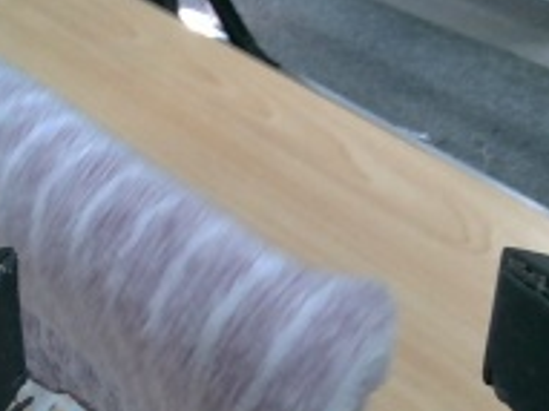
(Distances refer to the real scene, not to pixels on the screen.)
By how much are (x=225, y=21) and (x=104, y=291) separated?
54.89 inches

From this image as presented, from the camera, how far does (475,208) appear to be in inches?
15.60

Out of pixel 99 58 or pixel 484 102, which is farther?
pixel 484 102

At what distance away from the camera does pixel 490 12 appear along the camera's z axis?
64.61 inches

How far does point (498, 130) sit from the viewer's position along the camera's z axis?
1.376 meters

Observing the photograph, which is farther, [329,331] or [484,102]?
[484,102]

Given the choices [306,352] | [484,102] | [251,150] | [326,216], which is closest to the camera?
[306,352]

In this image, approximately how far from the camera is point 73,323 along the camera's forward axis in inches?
6.41

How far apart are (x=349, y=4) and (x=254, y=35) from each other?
27.0cm

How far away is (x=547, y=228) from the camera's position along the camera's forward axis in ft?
1.274

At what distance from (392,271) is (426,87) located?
116.3 centimetres

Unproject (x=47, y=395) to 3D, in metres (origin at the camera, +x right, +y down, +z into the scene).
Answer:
(-0.114, 0.095, 0.297)

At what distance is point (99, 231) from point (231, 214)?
0.232 m

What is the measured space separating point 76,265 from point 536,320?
0.109m

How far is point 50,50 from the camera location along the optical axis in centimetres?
48.9

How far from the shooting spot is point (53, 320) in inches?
6.68

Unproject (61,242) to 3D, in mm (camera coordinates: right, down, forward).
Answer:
(-55, 10, 157)

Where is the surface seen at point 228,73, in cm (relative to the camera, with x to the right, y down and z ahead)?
(-3.6, -9.9, 47.6)

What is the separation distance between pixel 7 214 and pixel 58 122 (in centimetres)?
3.0

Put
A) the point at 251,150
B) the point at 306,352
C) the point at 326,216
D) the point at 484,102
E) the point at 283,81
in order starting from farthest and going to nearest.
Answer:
the point at 484,102 → the point at 283,81 → the point at 251,150 → the point at 326,216 → the point at 306,352

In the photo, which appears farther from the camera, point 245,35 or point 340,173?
point 245,35

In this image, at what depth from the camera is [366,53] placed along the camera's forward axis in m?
1.532

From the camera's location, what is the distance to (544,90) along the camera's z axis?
1460 millimetres
